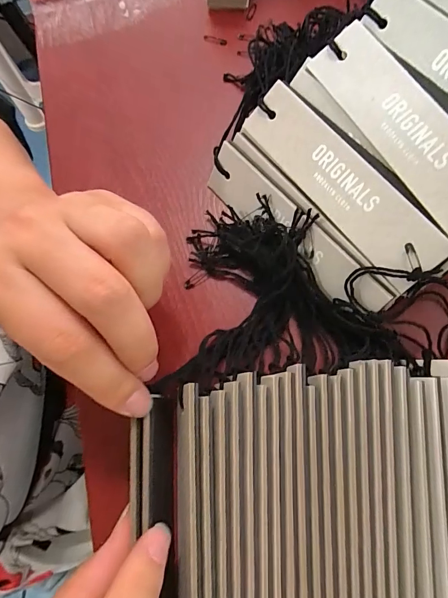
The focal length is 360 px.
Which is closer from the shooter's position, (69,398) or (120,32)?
(120,32)

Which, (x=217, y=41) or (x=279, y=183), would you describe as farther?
(x=217, y=41)

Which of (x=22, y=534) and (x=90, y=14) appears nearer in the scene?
(x=90, y=14)

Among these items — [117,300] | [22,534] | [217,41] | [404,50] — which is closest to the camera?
[117,300]

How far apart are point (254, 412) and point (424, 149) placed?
14.1 centimetres

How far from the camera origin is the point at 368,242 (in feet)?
0.546

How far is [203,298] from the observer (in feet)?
0.665

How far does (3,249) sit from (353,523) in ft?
0.551

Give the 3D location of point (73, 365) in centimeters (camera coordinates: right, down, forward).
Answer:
(-4.9, 2.1, 12.8)

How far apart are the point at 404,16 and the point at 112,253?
0.571ft

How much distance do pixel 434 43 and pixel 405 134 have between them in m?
0.042

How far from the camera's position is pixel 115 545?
0.147m

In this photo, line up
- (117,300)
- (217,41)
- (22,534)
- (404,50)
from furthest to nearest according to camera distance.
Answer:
(22,534)
(217,41)
(404,50)
(117,300)

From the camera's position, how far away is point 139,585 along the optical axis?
0.123 m

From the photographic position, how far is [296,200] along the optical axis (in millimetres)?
182

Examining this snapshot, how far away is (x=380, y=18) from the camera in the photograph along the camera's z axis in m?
0.157

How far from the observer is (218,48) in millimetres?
265

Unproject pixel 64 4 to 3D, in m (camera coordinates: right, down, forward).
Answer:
(-0.129, -0.243, 0.289)

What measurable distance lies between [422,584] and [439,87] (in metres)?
0.203

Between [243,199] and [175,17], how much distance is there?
0.634ft

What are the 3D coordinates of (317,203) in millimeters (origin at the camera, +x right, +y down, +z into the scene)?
(49, -50, 176)

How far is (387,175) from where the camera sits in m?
0.158

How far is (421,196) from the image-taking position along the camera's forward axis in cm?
15.0
